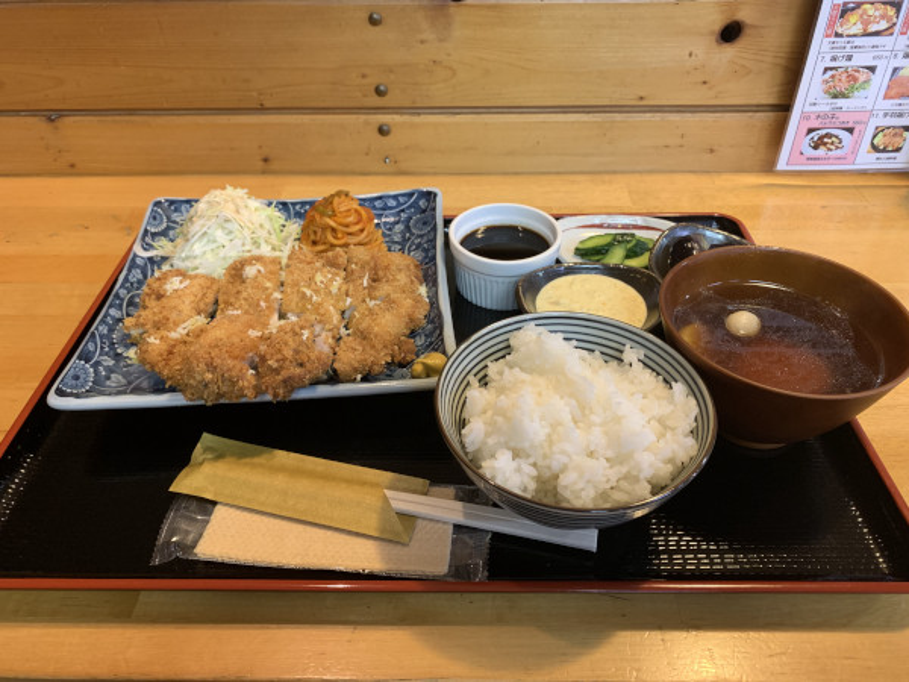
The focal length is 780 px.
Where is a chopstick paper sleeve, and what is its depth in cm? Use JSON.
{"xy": [297, 485], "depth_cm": 35.1}
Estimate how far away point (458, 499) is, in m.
0.348
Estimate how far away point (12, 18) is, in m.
0.545
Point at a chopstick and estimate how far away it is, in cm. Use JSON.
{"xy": [488, 520], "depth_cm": 33.4}
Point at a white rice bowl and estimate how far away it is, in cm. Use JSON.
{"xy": [576, 425], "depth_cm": 32.6}
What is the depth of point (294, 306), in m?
0.432
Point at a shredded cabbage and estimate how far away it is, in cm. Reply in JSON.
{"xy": [229, 232], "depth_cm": 49.2}
